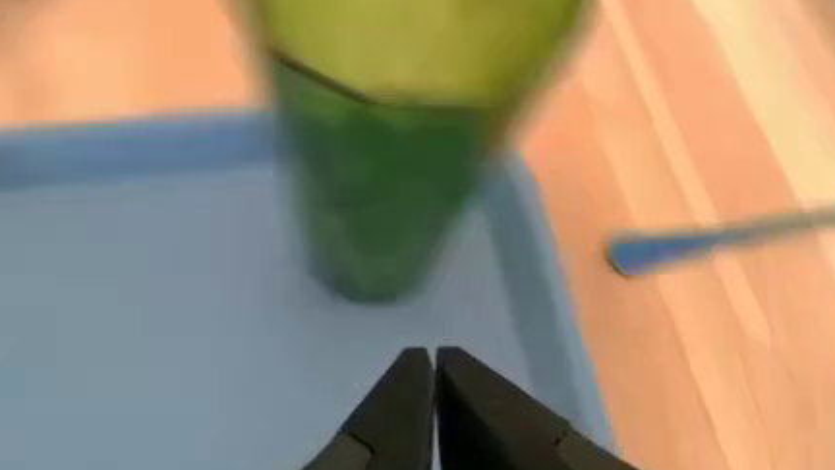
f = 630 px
how much further forward from the fingertips to the cup located at (395, 147)
(in centimetres)
6.9
The cup located at (395, 147) — how much sideways and how much up or down to line up in centimetres?
0.2 left / 3.1 up
Depth of the fork located at (752, 225) from the viewer in centimetres?
31.8
Give the along-axis distance from the fingertip plane to the tray located at (37, 322). (in centimetres)
15.5
